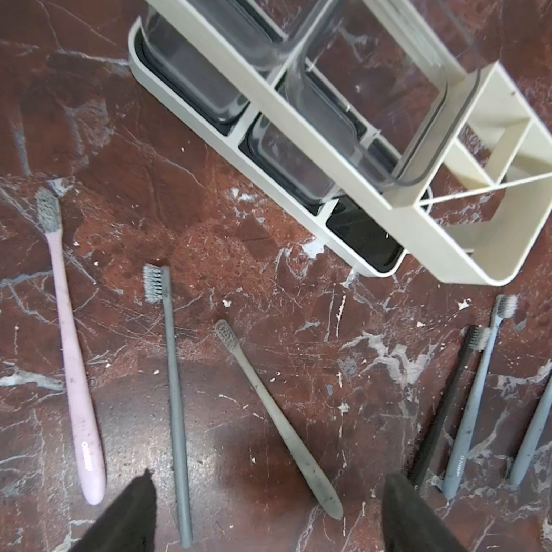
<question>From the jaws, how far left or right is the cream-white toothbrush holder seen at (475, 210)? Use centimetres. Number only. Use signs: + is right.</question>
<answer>+18.7</answer>
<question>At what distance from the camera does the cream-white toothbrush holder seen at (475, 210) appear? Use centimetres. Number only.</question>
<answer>31.8</answer>
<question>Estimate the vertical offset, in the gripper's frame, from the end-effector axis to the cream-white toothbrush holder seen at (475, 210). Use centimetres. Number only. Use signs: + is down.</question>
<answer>-0.6</answer>
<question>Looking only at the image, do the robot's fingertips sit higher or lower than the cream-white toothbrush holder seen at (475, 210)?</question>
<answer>lower</answer>
